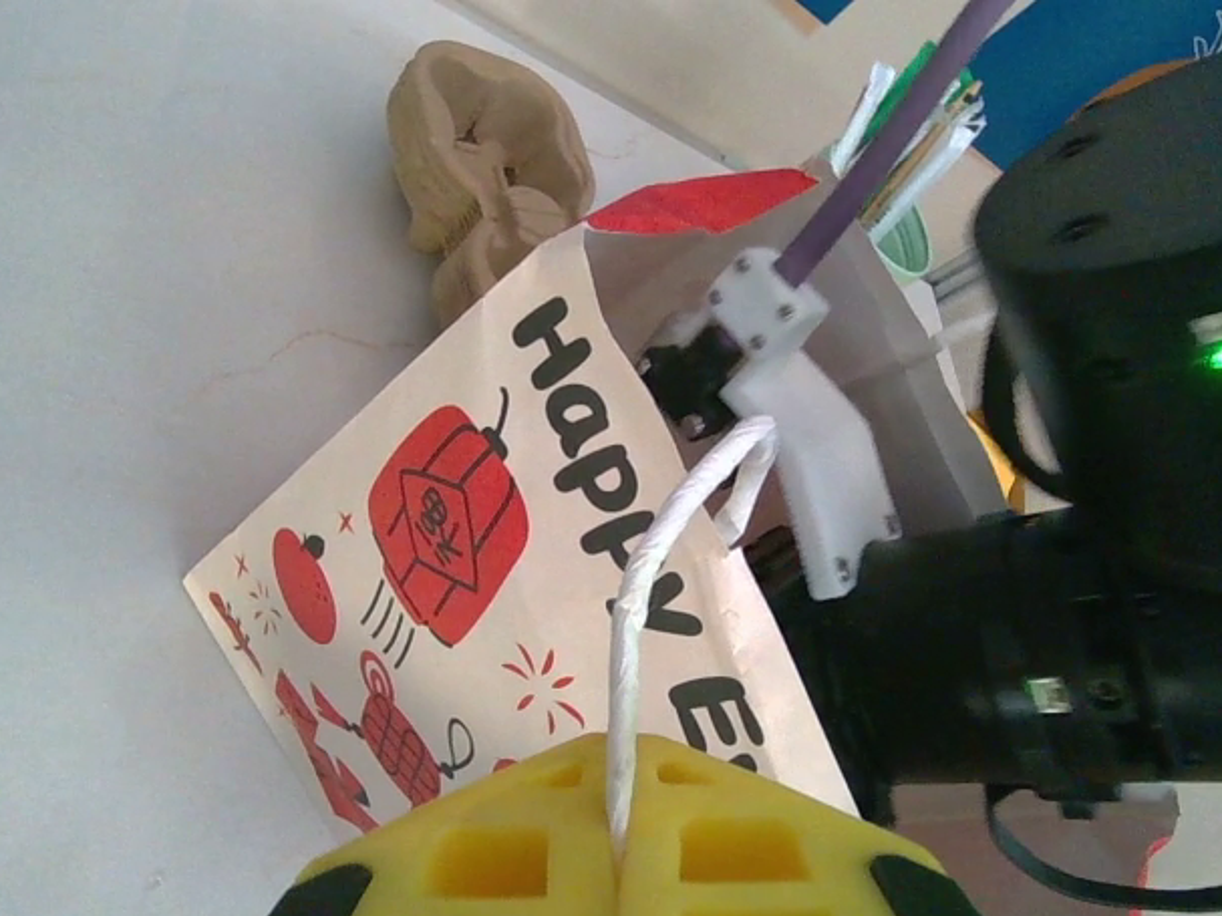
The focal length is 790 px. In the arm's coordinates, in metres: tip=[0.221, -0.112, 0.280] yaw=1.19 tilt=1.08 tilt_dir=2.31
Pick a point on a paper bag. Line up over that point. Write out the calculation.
Paper bag: pixel (407, 608)
Going straight down, the gripper lands at: (151, 850)
Error right in the image ≈ 0.011 m
Error up in the image ≈ 0.048 m
Image right, in the arm's axes = (cos(yaw), sin(yaw)) = (cos(1.19), sin(1.19)) = (0.372, 0.928)
Image up, in the arm's axes = (-sin(yaw), cos(yaw)) = (-0.928, 0.372)
Move = error right × image right + error up × image up = 0.011 × (0.372, 0.928) + 0.048 × (-0.928, 0.372) = (-0.040, 0.028) m
Goal = tip + move = (0.221, -0.112) + (-0.040, 0.028) = (0.181, -0.084) m
Distance to move = √((-0.040)² + 0.028²) = 0.049 m
Lined up before the move (within 0.02 m)? 0.049 ≥ 0.02, so no
